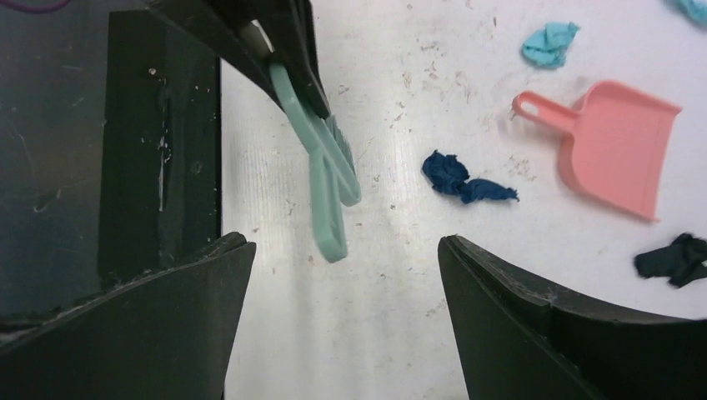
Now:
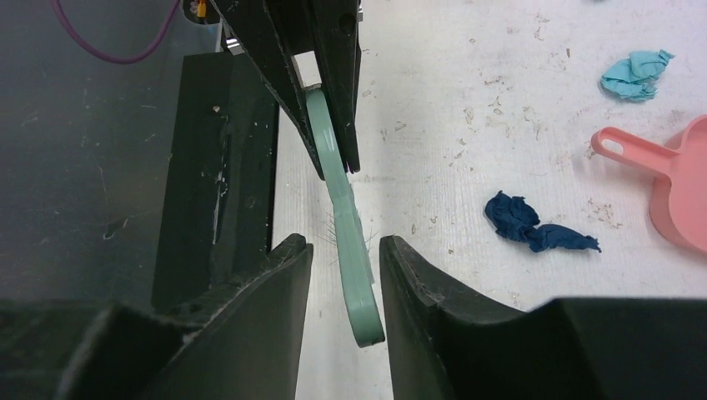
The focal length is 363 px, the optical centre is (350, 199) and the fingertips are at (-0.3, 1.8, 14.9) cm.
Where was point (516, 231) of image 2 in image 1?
[449, 185]
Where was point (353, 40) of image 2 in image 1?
[303, 5]
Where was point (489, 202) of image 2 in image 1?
[426, 160]
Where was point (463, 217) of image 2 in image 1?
[403, 174]
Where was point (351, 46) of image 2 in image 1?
[301, 10]
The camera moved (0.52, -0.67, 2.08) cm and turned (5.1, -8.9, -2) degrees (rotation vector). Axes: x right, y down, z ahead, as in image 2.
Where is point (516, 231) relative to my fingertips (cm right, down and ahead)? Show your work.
In image 1: (449, 185)
Lens distortion: small
Without the rotation = (449, 185) rotated by (-5.1, 8.9, 2) degrees = (513, 222)
Disparity in y = 222 - 231 = -9 px, too small to triangulate
Estimated depth ~ 34.8 cm
Right of the camera = (x - centre x) * depth / focal length = (516 - 350) * 34.8 / 363 = 15.9 cm
Down from the camera = (y - centre y) * depth / focal length = (231 - 199) * 34.8 / 363 = 3.1 cm
Offset = (right, down, depth) - fingertips = (15.9, 3.1, 34.8) - (-0.3, 1.8, 14.9) = (16.2, 1.3, 19.9) cm
Would closing now pinch that exact spot? no
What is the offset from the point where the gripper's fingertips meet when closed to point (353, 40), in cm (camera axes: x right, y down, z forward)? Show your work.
In image 1: (303, 5)
Lens distortion: small, but the parallax is too slight for a reliable depth
Estimated depth ~ 16.1 cm
Right of the camera = (x - centre x) * depth / focal length = (353 - 350) * 16.1 / 363 = 0.1 cm
Down from the camera = (y - centre y) * depth / focal length = (40 - 199) * 16.1 / 363 = -7.1 cm
Offset = (right, down, depth) - fingertips = (0.1, -7.1, 16.1) - (-0.3, 1.8, 14.9) = (0.4, -8.9, 1.2) cm
Would closing now pinch that exact spot? no
